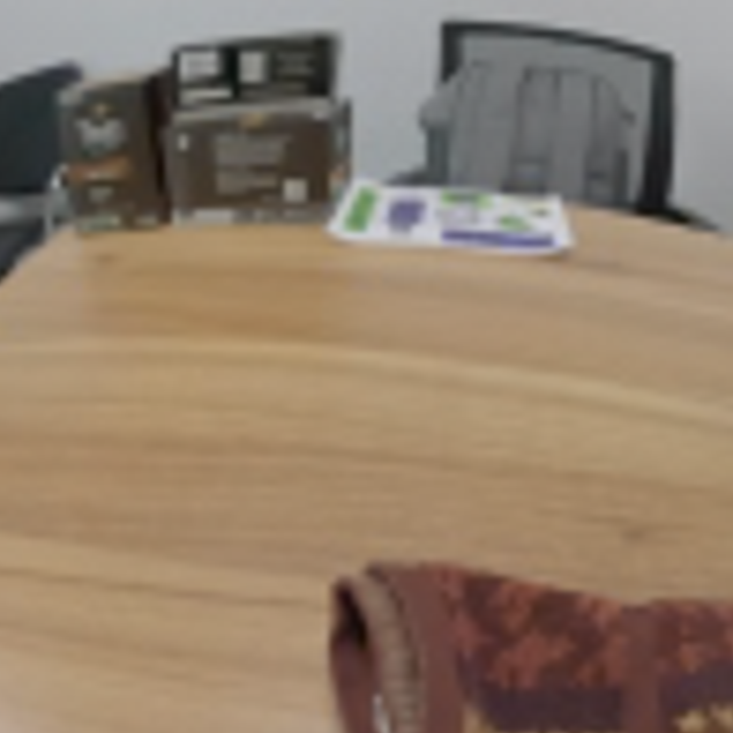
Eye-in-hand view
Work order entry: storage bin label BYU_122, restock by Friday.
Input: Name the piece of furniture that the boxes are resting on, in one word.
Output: Table
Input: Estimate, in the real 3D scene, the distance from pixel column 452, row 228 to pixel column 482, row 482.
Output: 30.0 centimeters.
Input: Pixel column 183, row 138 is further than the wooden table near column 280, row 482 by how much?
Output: 22.1 centimeters.
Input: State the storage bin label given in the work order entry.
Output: BYU_122
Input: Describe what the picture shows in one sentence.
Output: A wooden table holds a reddish-brown patterned fabric item in the foreground and some brown boxes and a white printed sheet or packet at the far edge, with chairs behind it.
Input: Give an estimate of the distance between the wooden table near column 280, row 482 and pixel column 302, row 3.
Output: 153.3 centimeters.
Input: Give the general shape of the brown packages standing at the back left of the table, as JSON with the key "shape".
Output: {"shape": "rectangular"}
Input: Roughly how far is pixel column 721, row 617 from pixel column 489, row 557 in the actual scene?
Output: 9.9 centimeters.
